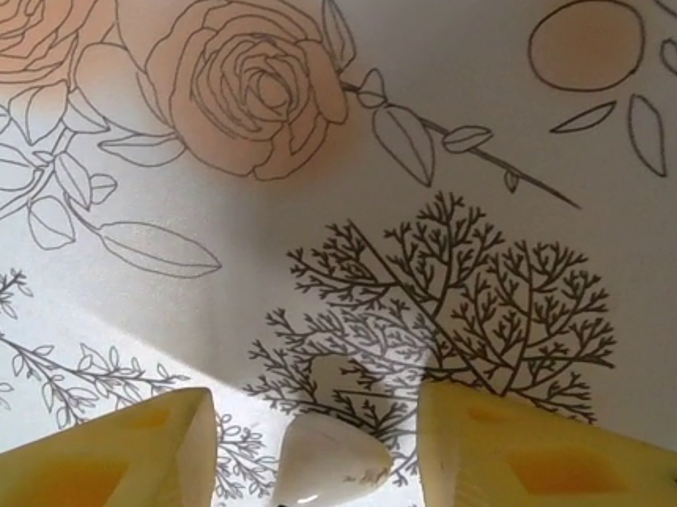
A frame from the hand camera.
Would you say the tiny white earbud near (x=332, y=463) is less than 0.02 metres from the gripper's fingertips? yep
